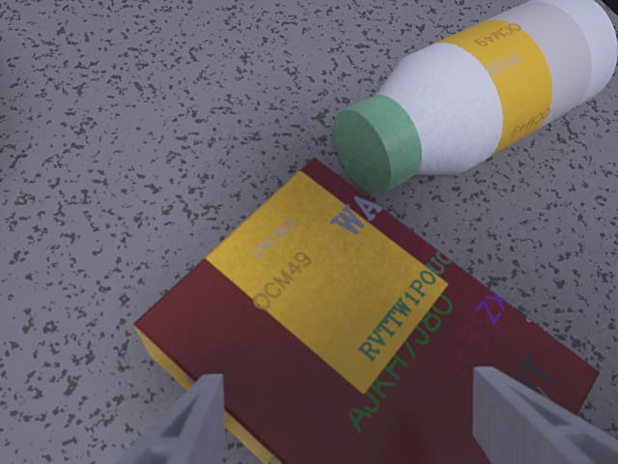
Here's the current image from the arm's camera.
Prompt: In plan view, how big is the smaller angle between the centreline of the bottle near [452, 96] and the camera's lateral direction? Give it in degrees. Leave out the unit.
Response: 35

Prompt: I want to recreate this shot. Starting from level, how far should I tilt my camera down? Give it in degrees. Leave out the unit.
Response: 61

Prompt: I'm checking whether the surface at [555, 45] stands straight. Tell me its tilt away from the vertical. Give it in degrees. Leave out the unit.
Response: 70

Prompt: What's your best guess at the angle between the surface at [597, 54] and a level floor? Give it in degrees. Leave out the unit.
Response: 45

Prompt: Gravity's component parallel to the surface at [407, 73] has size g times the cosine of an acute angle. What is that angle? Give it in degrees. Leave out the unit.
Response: 49

